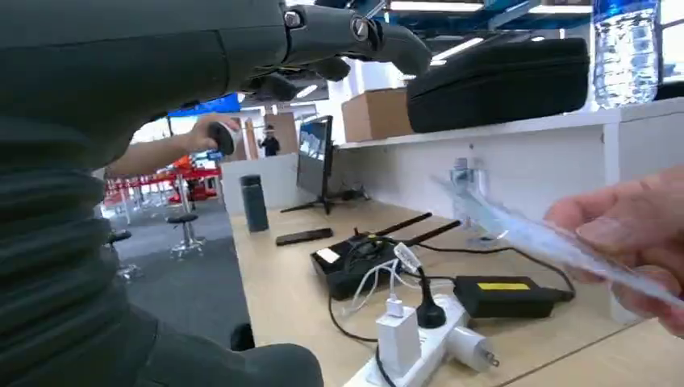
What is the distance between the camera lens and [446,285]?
57.5cm

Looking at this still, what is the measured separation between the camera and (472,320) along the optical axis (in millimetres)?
457

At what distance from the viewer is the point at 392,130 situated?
3.013ft

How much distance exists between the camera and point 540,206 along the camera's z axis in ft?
2.238

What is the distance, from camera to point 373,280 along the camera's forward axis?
2.045ft

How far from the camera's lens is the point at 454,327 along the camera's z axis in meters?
0.403

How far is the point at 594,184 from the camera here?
56.8 centimetres
